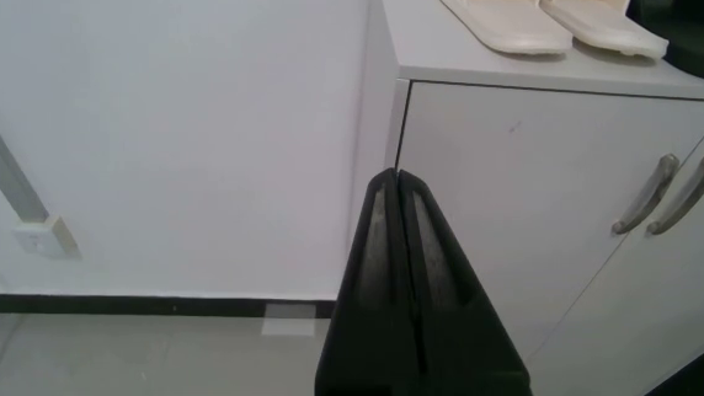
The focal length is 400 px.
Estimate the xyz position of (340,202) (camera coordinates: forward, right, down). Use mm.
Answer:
(625, -17, 7)

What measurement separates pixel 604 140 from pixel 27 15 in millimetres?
567

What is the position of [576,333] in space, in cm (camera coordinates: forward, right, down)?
(44.1, 25.4, 15.4)

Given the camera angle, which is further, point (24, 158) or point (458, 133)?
point (24, 158)

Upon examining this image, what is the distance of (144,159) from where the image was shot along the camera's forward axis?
0.567m

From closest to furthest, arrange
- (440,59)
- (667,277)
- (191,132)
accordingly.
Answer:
(440,59), (667,277), (191,132)

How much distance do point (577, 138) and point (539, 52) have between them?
0.063 m

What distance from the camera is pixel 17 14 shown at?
17.28 inches

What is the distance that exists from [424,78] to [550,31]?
87mm

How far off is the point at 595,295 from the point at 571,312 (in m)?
0.035

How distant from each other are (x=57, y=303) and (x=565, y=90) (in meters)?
0.916

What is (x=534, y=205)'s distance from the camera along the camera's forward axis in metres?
0.297

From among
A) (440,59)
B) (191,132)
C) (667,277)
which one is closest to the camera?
(440,59)

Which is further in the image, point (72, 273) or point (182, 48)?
point (72, 273)

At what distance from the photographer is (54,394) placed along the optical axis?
70.0 cm

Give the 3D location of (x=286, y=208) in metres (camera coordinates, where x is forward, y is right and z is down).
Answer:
(0.631, -0.102, 0.017)

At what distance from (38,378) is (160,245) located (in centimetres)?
33.4

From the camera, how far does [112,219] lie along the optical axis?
25.33 inches

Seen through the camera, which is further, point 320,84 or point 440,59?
point 320,84

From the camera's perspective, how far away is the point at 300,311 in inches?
31.84

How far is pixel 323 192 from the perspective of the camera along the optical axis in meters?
0.611

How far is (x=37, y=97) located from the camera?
1.654 ft

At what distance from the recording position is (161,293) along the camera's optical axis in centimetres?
77.0
